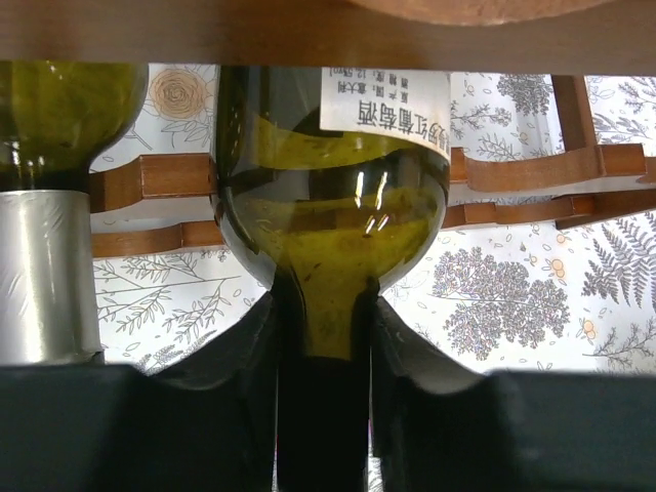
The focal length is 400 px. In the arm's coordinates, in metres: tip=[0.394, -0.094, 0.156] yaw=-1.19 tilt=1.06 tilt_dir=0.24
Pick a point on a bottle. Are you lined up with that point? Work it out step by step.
Bottle: pixel (329, 200)
Where the gripper would land if lowered vertically: (324, 301)
Error right in the image ≈ -0.011 m
Error up in the image ≈ 0.022 m
Image right, in the arm's axes = (cos(yaw), sin(yaw)) = (cos(-1.19), sin(-1.19)) = (0.372, -0.928)
Image up, in the arm's axes = (-sin(yaw), cos(yaw)) = (0.928, 0.372)
Move = error right × image right + error up × image up = -0.011 × (0.372, -0.928) + 0.022 × (0.928, 0.372) = (0.016, 0.018) m
New position = tip + move = (0.394, -0.094) + (0.016, 0.018) = (0.410, -0.076) m
Distance to move = √(0.016² + 0.018²) = 0.024 m
Lined up (within 0.02 m)? 0.024 ≥ 0.02, so no
